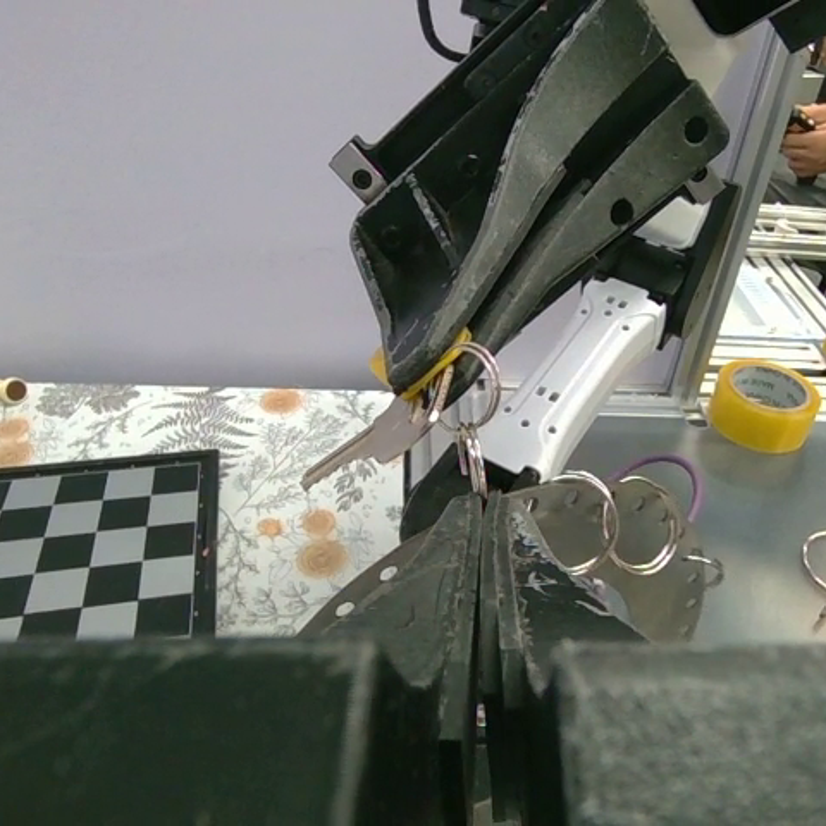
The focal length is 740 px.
The yellow-tagged key at pixel (451,357) has a depth from the camera of 0.16 meters.
The estimated width of the tape roll at pixel (764,396) is 0.10 meters.
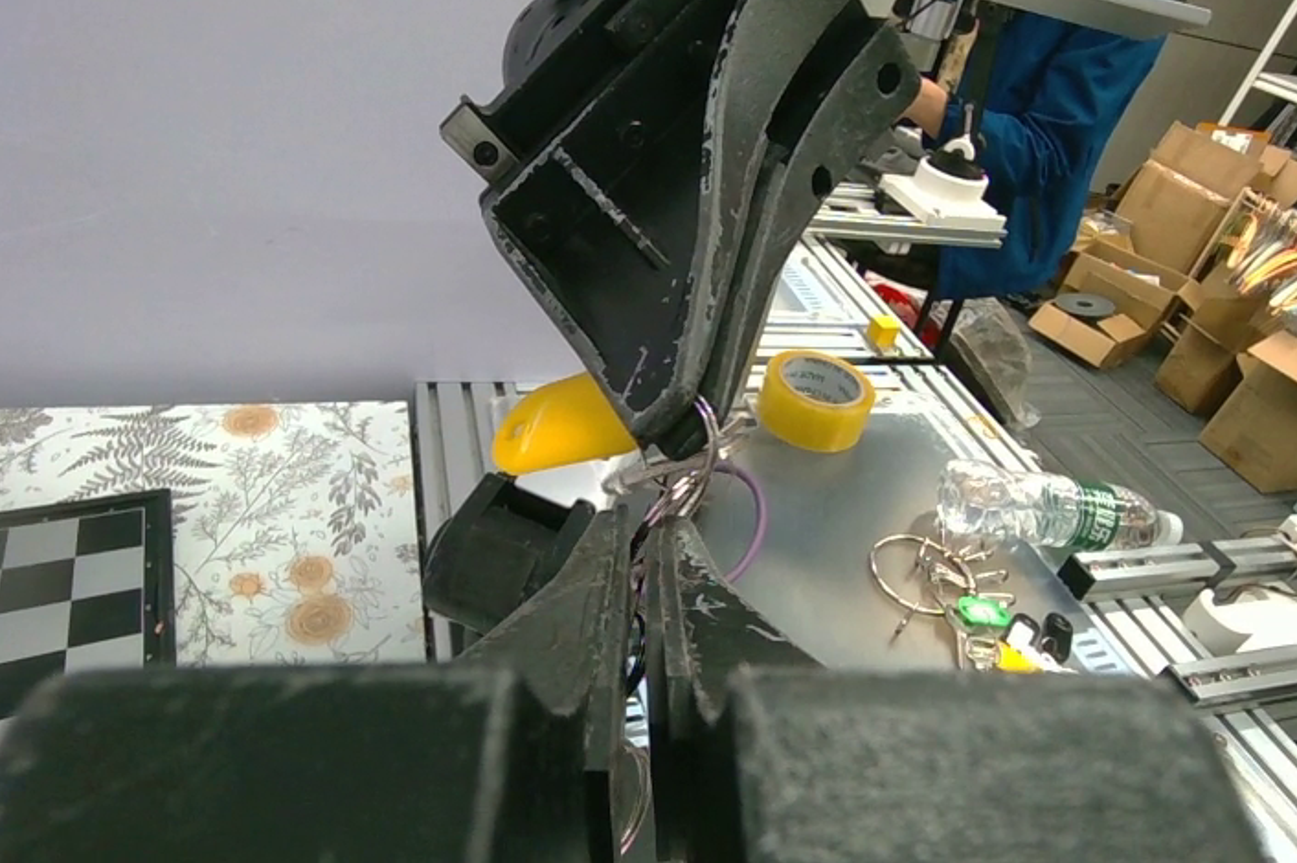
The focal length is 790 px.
The bottle at pixel (1000,505) has a depth from the camera of 0.67 meters.
The estimated width of the bottle at pixel (1000,505) is 0.06 meters.
